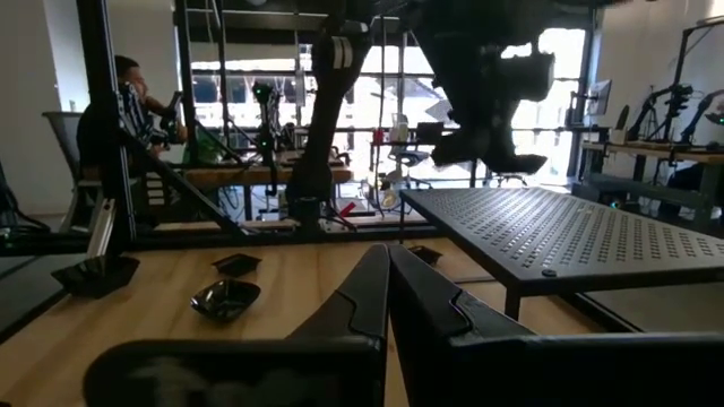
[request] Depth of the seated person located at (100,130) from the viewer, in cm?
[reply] 66.0cm
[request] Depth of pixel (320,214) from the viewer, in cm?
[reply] 79.2cm
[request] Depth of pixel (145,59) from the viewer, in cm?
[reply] 355.2cm
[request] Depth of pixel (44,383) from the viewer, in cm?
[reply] 36.1cm
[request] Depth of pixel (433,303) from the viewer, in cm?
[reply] 7.0cm
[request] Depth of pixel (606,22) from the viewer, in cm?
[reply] 435.5cm
